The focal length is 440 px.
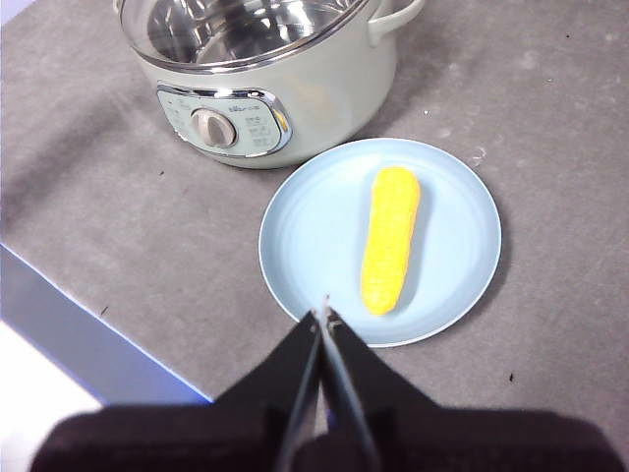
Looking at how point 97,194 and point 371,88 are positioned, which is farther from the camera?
point 97,194

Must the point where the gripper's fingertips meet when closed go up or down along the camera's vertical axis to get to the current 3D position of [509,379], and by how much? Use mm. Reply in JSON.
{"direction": "down", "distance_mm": 76}

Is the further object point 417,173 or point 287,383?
point 417,173

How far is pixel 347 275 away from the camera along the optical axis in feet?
1.228

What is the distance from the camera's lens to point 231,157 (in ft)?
1.347

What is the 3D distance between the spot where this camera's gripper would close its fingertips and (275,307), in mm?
249

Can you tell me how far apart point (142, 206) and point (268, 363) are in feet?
1.347

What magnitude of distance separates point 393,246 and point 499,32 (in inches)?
12.28

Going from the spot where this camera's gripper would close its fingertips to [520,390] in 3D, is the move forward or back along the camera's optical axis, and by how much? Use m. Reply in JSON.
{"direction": "forward", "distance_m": 0.177}

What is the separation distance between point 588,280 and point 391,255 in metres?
0.151

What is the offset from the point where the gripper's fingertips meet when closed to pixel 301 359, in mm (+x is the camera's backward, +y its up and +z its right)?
(36, -2, -5)

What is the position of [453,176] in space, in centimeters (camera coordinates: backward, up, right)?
(-39.2, 5.1, 11.6)

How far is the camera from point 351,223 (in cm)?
40.0

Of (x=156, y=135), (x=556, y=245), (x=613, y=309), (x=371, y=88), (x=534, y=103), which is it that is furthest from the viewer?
(x=156, y=135)

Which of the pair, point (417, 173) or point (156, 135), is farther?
point (156, 135)

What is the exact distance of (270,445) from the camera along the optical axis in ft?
0.199

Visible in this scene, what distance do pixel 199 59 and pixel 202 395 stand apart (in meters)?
0.344

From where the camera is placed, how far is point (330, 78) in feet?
1.191

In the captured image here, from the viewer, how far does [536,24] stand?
1.612 ft

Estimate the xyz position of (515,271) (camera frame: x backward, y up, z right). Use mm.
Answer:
(-354, -30, 154)

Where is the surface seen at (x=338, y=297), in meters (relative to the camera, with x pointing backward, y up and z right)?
(-0.365, -0.052, 0.013)

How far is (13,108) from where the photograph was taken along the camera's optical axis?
0.591 metres

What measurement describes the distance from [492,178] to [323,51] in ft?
0.615

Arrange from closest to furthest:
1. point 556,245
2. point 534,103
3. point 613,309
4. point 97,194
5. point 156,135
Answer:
point 613,309 < point 556,245 < point 534,103 < point 97,194 < point 156,135

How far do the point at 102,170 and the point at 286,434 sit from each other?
50.0 centimetres

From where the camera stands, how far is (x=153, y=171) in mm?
484

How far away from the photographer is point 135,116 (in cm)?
53.7
